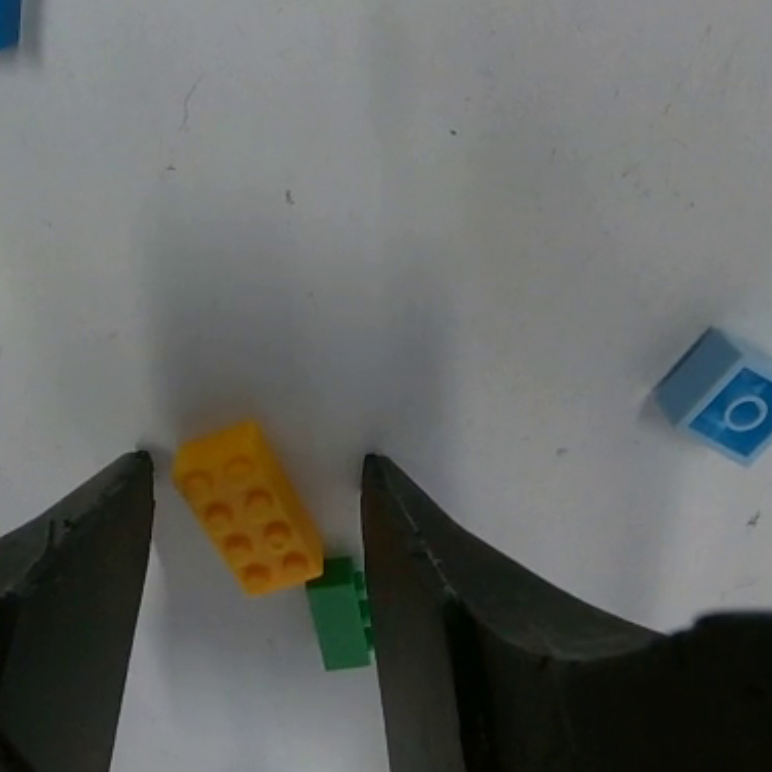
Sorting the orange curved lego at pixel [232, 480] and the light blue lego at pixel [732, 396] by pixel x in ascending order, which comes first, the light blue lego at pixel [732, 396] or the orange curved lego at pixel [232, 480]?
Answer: the orange curved lego
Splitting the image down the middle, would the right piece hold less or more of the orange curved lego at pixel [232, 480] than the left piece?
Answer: less
